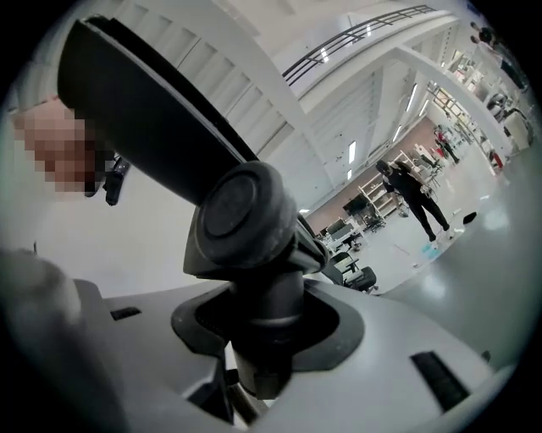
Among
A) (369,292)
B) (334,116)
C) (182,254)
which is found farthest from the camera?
(334,116)

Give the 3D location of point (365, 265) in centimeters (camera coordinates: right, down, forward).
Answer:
(223.9, 124.0, 254.1)

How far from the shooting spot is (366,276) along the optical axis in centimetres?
134.4

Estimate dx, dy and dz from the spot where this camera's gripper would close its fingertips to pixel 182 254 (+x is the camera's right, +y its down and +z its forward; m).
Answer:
(-0.552, 0.205, 0.571)

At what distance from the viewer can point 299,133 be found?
69.84 inches

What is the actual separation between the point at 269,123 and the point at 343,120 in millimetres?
1817

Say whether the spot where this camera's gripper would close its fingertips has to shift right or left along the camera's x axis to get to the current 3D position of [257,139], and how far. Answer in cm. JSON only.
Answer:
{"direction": "left", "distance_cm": 20.9}

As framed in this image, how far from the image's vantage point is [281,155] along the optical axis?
232.4 centimetres

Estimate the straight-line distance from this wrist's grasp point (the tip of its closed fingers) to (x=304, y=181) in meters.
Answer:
4.072

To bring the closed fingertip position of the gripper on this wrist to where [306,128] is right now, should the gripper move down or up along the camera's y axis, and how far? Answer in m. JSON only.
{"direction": "up", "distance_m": 1.369}

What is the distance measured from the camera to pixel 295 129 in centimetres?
165.7

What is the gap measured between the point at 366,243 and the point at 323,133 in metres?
3.871

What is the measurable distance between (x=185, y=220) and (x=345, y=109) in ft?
10.428

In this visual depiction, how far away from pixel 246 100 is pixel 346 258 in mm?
2931

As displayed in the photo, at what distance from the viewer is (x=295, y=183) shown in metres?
3.676

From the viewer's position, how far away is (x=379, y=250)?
263.5 cm

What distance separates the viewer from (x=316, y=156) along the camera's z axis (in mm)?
2987

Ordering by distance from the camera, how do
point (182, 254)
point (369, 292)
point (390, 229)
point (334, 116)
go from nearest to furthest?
1. point (182, 254)
2. point (369, 292)
3. point (334, 116)
4. point (390, 229)

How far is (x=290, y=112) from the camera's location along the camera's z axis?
54.00 inches

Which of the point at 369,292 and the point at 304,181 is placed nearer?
the point at 369,292

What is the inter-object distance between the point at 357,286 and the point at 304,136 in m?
2.551

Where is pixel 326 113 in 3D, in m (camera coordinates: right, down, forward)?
(0.973, -1.799, 1.837)

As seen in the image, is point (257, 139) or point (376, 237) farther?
point (376, 237)

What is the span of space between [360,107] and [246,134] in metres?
2.638

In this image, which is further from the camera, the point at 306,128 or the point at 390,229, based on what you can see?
the point at 390,229

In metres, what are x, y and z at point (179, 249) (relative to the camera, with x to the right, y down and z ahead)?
(-0.586, 0.228, 0.682)

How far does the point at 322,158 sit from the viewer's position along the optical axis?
291.8 cm
